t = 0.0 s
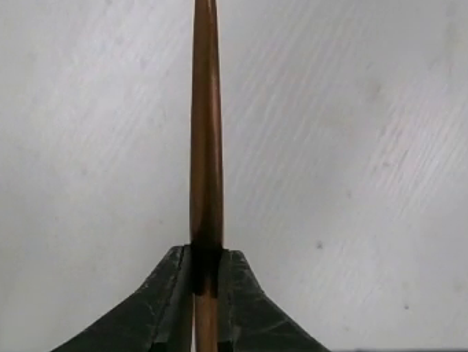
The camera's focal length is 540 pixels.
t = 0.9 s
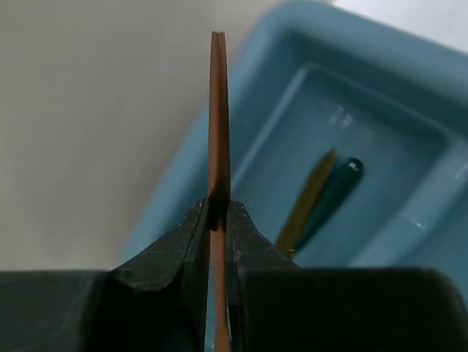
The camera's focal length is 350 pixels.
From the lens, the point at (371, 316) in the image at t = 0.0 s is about 12 inches away.
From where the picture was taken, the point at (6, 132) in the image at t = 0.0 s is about 10 inches away.
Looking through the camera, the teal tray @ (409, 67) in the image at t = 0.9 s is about 6 inches away.
